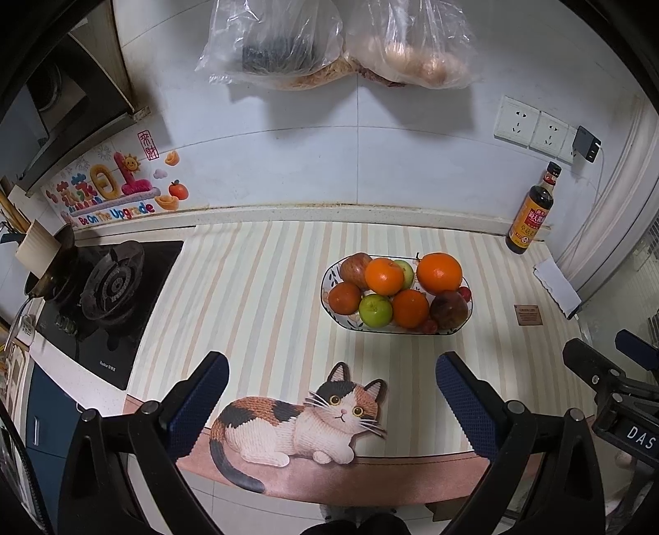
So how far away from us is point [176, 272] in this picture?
Point [176, 272] sits about 52 cm away.
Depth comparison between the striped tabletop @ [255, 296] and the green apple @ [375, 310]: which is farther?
The striped tabletop is deeper.
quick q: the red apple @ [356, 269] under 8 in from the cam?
No.
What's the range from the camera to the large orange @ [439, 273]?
About 39 cm.
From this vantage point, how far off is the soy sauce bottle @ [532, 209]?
About 41 cm from the camera.
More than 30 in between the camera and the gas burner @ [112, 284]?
No.
